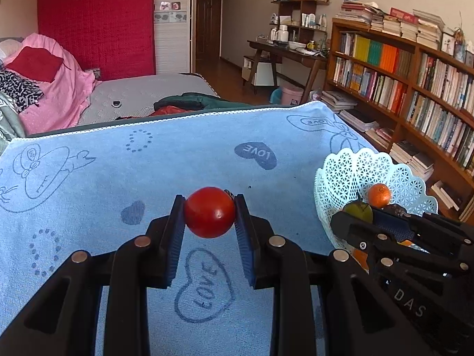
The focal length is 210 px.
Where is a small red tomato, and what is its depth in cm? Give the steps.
Position in the image: (208, 209)
Edge pixels: (209, 186), (209, 238)
Apparent span = 238 − 186 = 52 px
Real span ≈ 2.8 cm
Depth = focal length × real span / apparent span = 210 × 2.8 / 52 = 11.3 cm
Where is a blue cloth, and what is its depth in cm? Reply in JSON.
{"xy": [55, 196], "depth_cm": 23.7}
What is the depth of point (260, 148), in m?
0.365
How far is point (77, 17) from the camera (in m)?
2.079
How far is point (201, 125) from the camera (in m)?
0.425
